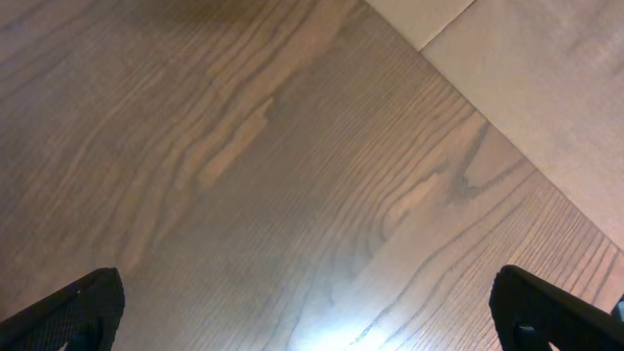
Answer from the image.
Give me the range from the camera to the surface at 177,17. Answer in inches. 13.8 inches
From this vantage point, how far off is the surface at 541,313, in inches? 3.0 inches
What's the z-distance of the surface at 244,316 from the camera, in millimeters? 346 millimeters
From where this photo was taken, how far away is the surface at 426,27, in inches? 13.8 inches
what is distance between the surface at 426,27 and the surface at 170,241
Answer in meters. 0.342 meters
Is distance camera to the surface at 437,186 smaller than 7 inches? nope
